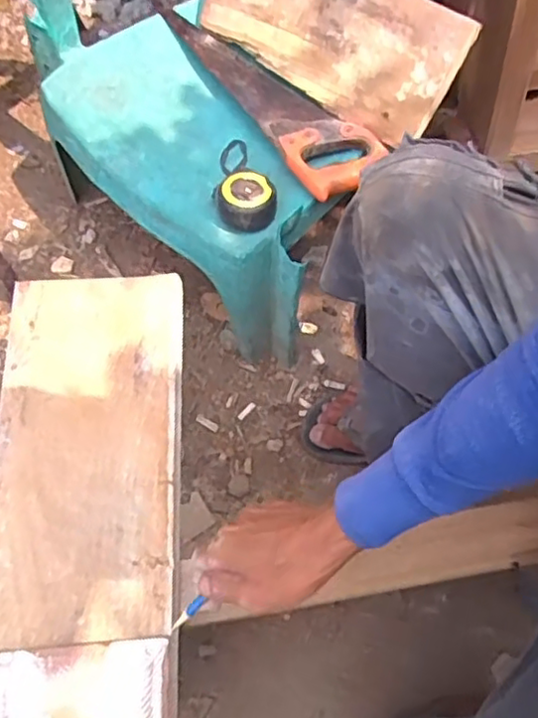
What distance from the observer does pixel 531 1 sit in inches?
40.45

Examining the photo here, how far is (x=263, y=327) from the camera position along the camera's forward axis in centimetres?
88.4

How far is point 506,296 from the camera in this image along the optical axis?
478mm

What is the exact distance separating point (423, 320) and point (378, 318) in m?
0.04

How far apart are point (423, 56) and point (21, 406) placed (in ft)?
1.96

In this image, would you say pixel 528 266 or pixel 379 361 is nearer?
pixel 528 266

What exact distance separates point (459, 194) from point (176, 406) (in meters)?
0.34

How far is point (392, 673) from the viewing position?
2.739 ft

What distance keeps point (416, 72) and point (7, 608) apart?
2.327ft

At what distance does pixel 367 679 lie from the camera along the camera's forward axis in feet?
2.73

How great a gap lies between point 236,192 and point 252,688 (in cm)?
59.4

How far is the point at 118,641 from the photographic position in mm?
586

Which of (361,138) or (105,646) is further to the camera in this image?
(361,138)

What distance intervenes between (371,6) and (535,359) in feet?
1.85

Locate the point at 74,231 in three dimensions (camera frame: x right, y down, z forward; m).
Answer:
(-0.300, -0.206, 1.044)

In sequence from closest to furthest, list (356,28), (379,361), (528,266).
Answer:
(528,266) → (379,361) → (356,28)

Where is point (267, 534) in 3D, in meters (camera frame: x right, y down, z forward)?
(0.001, 0.126, 0.496)

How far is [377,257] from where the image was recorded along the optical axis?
1.702 ft

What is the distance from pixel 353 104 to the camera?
802mm

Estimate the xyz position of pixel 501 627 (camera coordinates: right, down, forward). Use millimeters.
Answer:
(296, 332, 834)

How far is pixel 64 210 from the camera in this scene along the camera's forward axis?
3.455ft

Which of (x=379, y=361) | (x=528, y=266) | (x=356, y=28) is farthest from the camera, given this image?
(x=356, y=28)

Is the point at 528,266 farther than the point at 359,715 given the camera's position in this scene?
No
